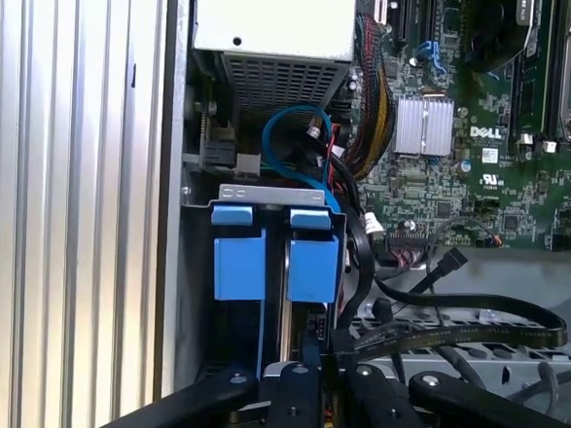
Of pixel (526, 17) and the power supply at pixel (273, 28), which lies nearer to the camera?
power supply at pixel (273, 28)
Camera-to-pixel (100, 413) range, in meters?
0.308
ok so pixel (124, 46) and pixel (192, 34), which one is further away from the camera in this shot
pixel (124, 46)
